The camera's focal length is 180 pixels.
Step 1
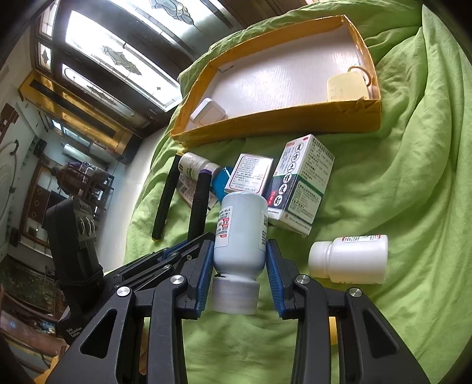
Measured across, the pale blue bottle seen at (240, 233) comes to 3.0 cm.
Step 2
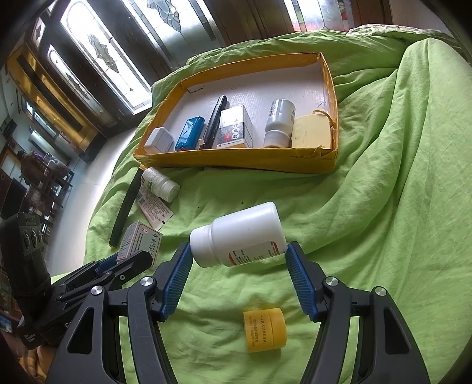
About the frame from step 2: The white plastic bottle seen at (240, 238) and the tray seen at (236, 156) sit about 11.8 cm from each other.
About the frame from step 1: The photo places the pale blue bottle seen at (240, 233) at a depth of 10.2 cm.
